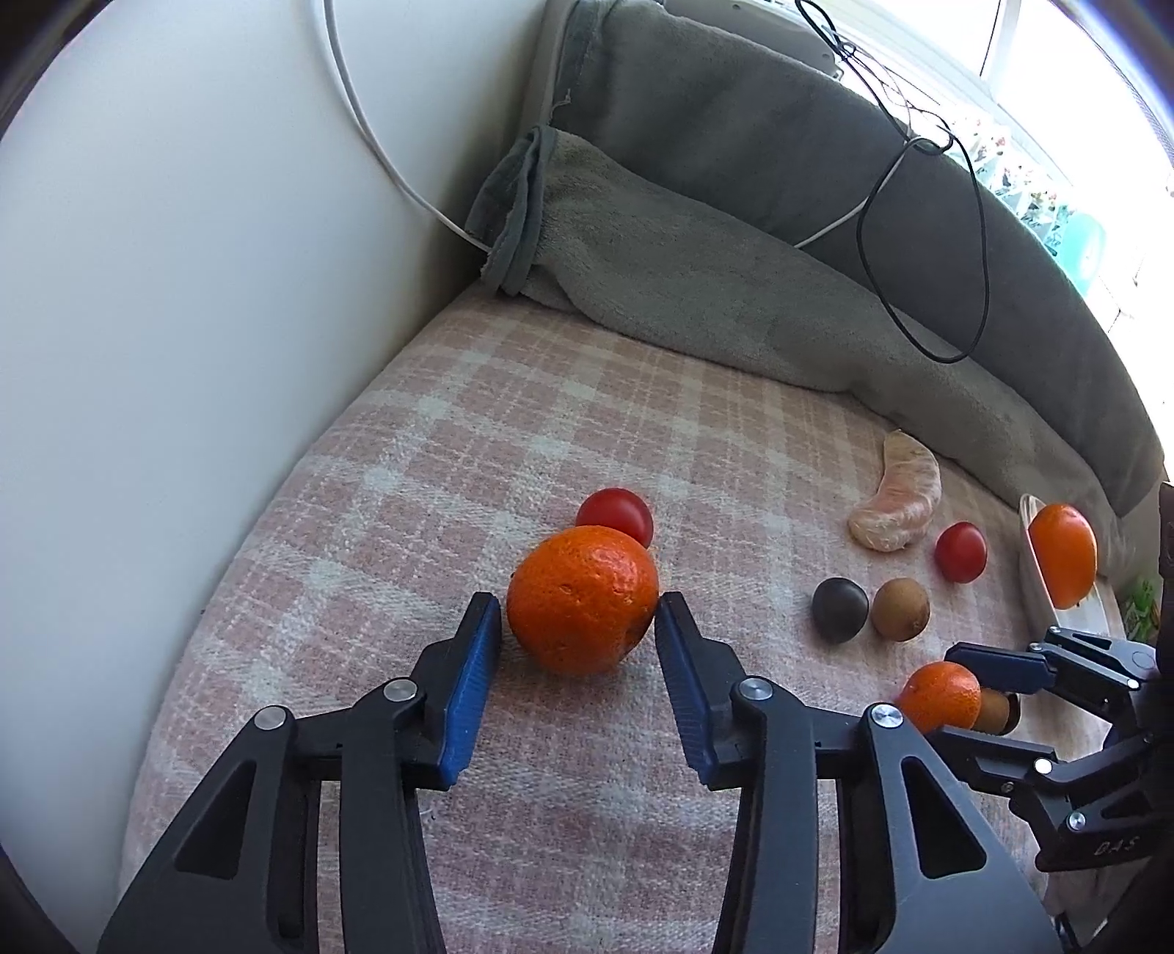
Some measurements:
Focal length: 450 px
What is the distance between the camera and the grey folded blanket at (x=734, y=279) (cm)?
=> 23.4
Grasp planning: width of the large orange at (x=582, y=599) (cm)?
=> 3.9
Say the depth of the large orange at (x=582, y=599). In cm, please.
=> 10.1
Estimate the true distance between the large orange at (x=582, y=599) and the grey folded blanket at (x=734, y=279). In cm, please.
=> 21.8
